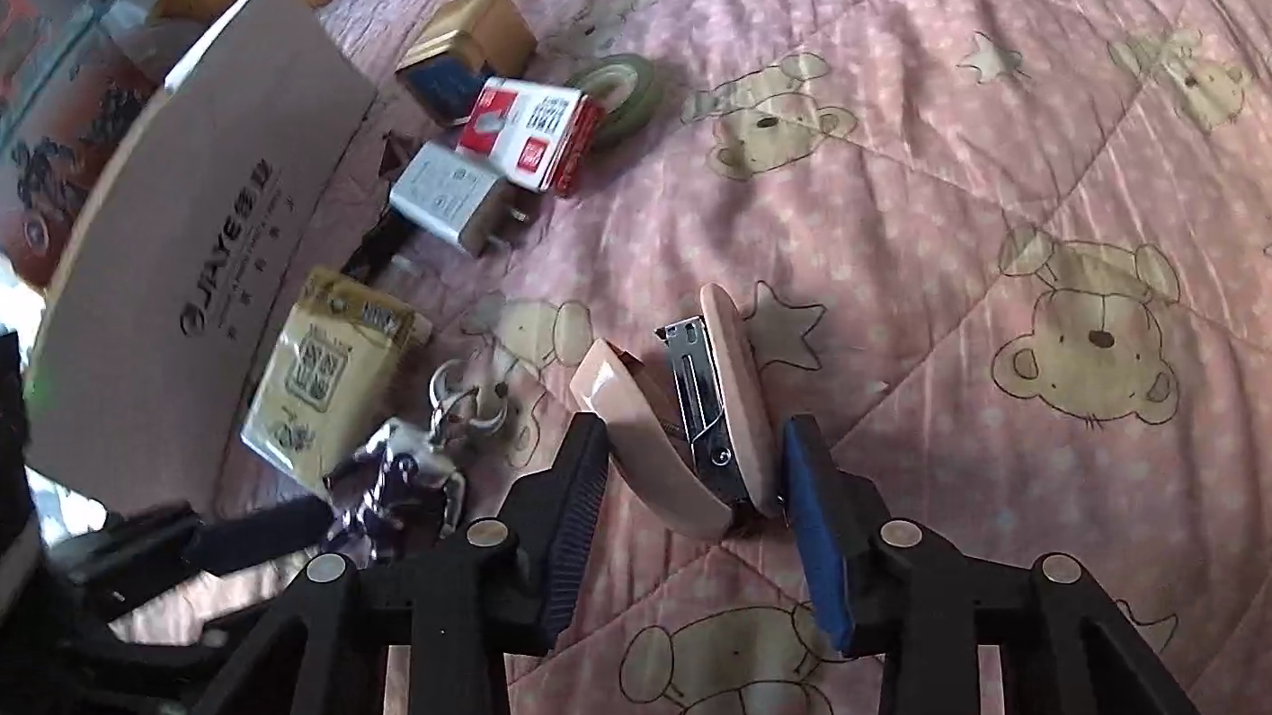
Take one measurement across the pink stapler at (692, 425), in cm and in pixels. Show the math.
True size ≈ 3.6 cm
Opposite edges: (617, 465), (760, 391)
Size in pixels = √((760 - 617)² + (465 - 391)²) = 161 px
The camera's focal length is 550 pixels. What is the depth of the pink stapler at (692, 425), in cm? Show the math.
Distance from the camera = focal length · true size / size in pixels = 550 · 3.6 / 161 = 12.3 cm
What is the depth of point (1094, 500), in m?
0.10
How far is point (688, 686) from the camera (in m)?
0.11
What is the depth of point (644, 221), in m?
0.18
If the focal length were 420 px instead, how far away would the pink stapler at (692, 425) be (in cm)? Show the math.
Distance from the camera = focal length · true size / size in pixels = 420 · 3.6 / 161 = 9.4 cm
